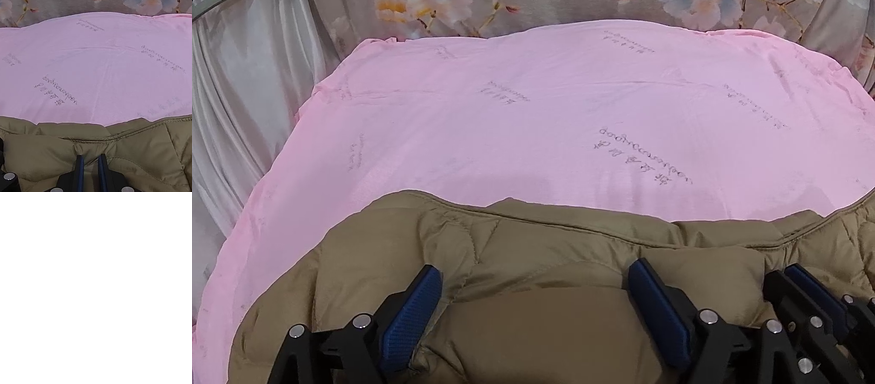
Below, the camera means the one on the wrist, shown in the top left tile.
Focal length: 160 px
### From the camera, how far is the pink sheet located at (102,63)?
29.5cm.

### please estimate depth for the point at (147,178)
9.3cm.

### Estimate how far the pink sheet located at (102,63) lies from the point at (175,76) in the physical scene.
13.3cm.

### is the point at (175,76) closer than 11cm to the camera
No.

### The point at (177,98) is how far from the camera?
21.2cm.

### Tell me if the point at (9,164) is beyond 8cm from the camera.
Yes.

